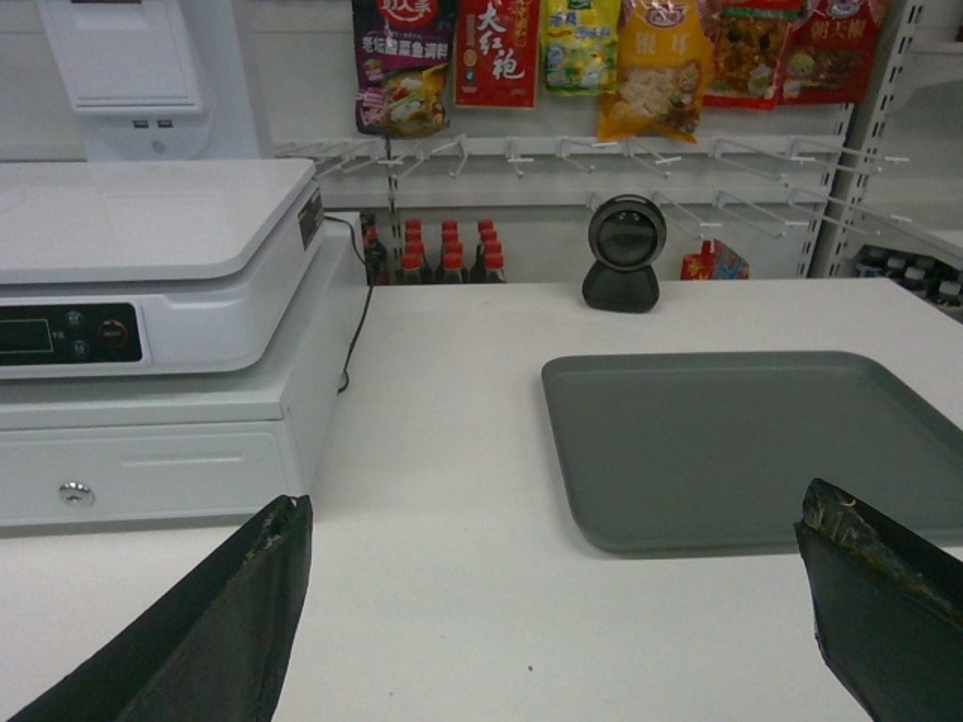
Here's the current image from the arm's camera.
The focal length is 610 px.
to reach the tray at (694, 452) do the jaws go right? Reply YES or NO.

YES

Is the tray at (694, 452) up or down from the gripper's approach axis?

down

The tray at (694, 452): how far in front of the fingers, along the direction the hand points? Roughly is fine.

33 cm

